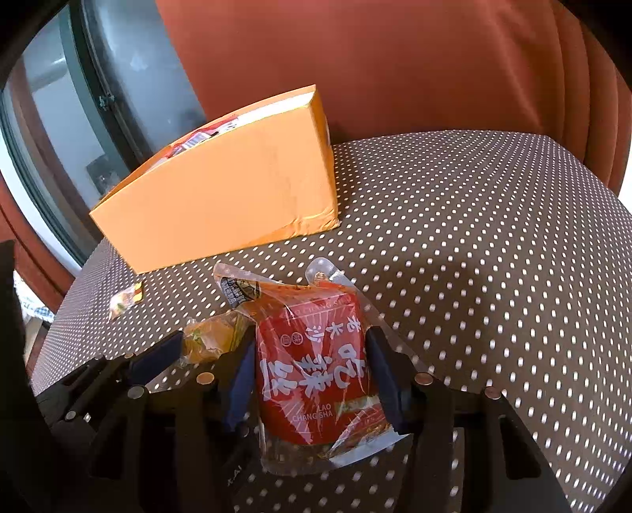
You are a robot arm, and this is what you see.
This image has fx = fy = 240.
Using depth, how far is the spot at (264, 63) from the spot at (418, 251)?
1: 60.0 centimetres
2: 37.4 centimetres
2: 37.4 centimetres
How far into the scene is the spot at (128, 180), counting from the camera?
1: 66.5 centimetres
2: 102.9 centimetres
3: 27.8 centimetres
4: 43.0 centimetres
3: 27.8 centimetres
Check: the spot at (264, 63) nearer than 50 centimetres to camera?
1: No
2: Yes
2: Yes
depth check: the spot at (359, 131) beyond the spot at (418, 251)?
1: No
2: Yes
2: Yes
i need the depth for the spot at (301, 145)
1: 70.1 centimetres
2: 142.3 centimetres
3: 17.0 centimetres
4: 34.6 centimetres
3: 17.0 centimetres
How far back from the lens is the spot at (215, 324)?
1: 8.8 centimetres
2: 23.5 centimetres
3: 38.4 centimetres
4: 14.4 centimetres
4: 14.4 centimetres
